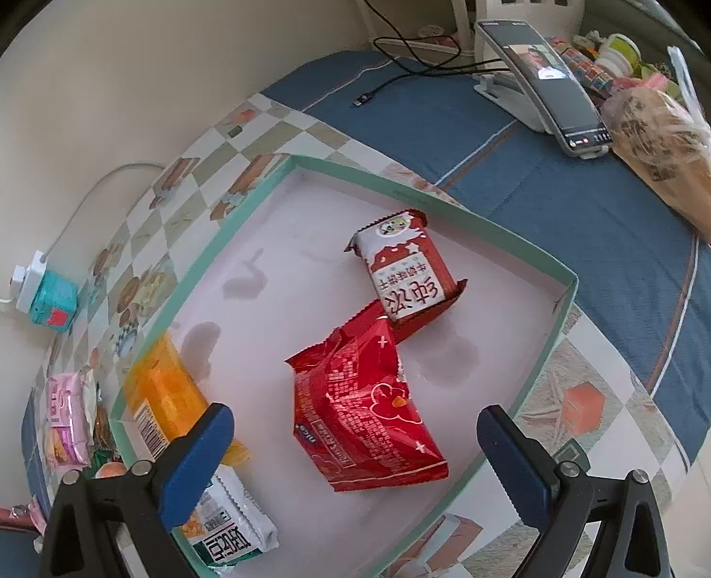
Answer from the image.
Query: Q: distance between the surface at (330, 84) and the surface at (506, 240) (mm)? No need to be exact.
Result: Around 337 millimetres.
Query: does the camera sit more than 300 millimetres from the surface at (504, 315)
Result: Nope.
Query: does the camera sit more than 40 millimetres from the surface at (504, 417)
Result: Yep.
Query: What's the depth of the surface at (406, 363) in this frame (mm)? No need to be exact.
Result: Around 160 millimetres.
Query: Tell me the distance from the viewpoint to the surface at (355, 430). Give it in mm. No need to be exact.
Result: Around 113 millimetres.
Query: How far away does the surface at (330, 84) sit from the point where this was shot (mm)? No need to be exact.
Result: Around 335 millimetres.
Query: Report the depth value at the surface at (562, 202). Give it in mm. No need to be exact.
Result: Around 176 millimetres.
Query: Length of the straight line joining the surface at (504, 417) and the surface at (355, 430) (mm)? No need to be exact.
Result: Around 61 millimetres.
